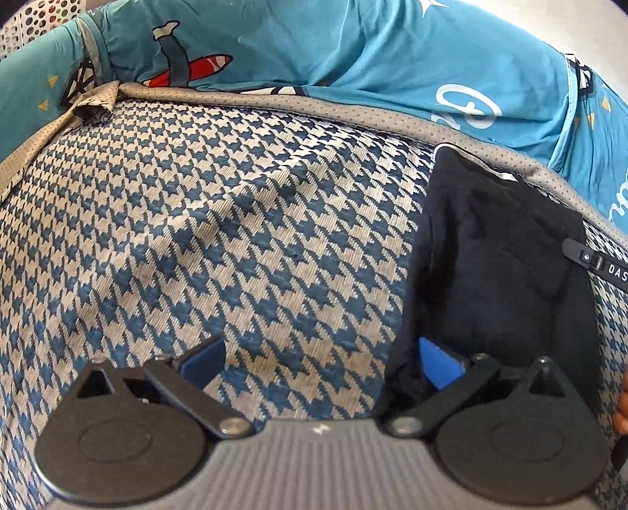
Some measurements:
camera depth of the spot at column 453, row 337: 148 millimetres
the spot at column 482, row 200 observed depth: 190 millimetres
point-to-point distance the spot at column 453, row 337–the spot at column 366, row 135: 213 millimetres
